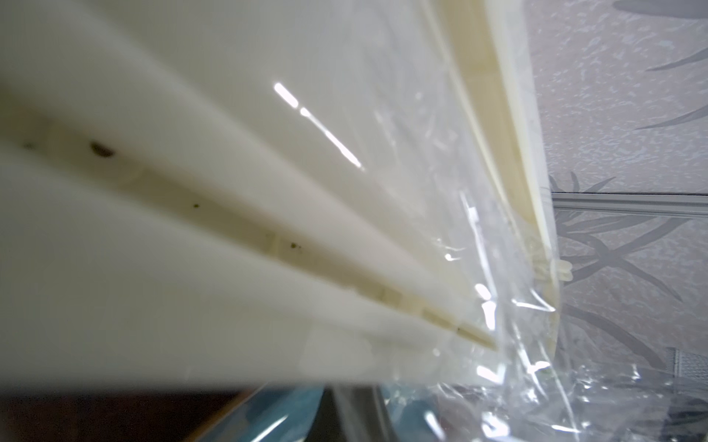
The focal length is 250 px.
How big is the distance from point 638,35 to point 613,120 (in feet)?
0.505

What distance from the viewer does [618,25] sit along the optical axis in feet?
0.923

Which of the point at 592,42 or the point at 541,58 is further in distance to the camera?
the point at 541,58

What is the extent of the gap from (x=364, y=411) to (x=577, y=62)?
466 mm

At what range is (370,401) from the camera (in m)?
0.068

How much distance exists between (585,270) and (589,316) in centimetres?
9.8

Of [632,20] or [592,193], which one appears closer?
[632,20]

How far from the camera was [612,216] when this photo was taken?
0.581m

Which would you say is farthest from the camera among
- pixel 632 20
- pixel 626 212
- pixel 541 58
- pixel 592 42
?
pixel 626 212

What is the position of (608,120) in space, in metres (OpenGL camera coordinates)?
(0.415, 0.151, -0.401)

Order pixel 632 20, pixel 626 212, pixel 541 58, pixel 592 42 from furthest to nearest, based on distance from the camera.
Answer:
1. pixel 626 212
2. pixel 541 58
3. pixel 592 42
4. pixel 632 20

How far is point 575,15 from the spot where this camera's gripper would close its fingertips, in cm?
41.6

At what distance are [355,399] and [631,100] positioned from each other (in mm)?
538

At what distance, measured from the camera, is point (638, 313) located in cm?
51.3

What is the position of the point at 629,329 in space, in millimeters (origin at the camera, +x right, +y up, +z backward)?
(576, -213, -514)

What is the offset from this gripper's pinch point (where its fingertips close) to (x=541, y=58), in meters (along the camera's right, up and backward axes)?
(0.258, 0.257, -0.242)

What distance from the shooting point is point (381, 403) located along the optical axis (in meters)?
0.067

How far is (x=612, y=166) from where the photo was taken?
0.495 meters

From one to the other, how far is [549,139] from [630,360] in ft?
1.483

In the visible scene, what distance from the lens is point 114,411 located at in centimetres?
7.3

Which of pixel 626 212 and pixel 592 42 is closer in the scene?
pixel 592 42

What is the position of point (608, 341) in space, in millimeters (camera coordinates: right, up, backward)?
(545, -244, -527)

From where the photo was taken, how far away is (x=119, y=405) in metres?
0.074

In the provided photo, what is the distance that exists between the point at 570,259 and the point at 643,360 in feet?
0.689

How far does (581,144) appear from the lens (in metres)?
0.465
